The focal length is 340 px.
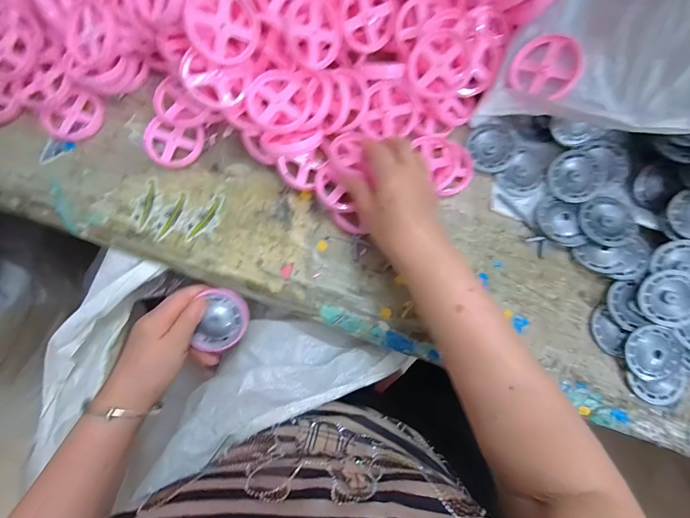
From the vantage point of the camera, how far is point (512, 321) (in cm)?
36.1

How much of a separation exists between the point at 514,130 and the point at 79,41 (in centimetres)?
49.9

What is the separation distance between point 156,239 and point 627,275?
0.513 m

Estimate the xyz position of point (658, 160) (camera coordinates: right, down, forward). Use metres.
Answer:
(0.336, -0.105, 0.362)

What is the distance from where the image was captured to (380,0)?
371 millimetres

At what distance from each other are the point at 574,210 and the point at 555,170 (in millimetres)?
49

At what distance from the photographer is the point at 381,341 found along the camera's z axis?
36.0 cm

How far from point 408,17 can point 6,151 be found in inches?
19.20

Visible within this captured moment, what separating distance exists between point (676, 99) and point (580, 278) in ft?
0.605

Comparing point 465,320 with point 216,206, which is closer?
point 465,320

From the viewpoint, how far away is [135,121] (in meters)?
0.409

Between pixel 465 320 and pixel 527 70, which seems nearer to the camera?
pixel 465 320

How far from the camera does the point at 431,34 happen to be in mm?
351

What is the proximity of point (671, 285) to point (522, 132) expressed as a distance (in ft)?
0.724

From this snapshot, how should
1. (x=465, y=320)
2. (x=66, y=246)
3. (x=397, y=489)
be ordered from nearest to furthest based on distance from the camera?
1. (x=397, y=489)
2. (x=465, y=320)
3. (x=66, y=246)

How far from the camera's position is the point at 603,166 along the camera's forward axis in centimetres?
37.8

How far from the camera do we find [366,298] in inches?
14.39

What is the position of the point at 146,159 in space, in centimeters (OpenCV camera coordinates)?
(-23.2, -11.7, 39.5)

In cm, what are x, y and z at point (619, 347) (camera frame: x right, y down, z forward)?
(28.7, 9.3, 35.3)

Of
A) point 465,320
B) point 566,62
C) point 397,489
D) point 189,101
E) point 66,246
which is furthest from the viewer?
point 66,246

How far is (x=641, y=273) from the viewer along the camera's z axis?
14.10 inches

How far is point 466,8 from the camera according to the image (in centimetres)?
37.0

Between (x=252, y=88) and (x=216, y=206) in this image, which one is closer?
(x=252, y=88)
